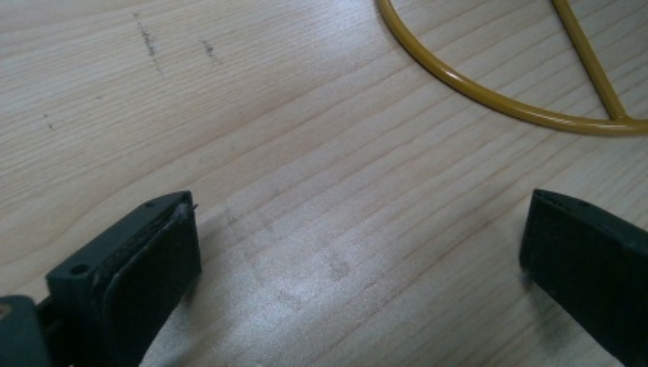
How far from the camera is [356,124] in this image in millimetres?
150

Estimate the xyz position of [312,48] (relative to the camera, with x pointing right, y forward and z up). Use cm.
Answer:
(-0.5, 16.2, 6.6)

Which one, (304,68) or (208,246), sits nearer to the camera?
(208,246)

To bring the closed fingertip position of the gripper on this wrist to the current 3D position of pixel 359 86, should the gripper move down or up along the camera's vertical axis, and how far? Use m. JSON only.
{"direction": "up", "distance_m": 0.052}

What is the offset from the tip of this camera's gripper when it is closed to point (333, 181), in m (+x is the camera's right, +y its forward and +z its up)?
(-0.006, 0.027, 0.007)

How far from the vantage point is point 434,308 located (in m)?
0.125

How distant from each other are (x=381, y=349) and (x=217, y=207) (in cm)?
8.2

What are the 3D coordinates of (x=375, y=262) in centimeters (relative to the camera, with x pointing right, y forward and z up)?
(2.1, 13.0, -3.1)

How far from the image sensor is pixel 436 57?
160mm

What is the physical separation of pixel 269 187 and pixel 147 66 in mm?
83

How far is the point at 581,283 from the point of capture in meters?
0.083

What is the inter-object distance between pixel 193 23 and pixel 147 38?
0.023m

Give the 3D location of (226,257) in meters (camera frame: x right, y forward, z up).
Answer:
(-0.037, 0.126, -0.029)

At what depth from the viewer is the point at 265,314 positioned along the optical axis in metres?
0.121

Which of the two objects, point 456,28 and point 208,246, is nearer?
point 208,246

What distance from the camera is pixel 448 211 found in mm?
139

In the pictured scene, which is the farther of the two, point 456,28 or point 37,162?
point 456,28

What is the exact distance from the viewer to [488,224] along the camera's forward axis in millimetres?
138

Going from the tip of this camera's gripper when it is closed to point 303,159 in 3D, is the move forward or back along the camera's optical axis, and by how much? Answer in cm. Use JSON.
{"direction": "forward", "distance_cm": 3.0}

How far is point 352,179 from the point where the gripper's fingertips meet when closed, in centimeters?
2.9

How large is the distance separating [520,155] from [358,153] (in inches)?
2.95

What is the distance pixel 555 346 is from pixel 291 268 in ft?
0.340

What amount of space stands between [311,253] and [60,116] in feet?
0.401

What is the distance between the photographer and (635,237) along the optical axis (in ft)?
0.236

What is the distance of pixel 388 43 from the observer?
0.546ft
